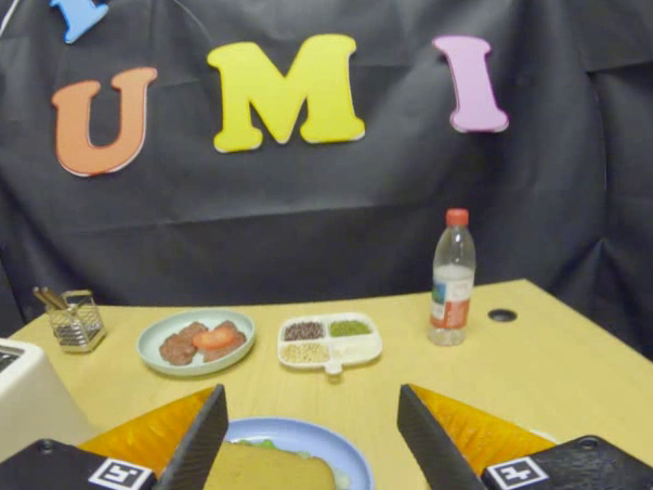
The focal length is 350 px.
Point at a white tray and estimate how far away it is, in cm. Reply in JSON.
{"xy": [353, 350], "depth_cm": 49.1}
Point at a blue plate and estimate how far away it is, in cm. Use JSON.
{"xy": [300, 437], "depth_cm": 30.9}
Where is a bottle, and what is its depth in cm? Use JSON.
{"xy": [455, 256], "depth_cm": 46.8}
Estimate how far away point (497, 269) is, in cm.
86.0
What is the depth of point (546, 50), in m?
0.674
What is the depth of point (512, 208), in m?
0.820
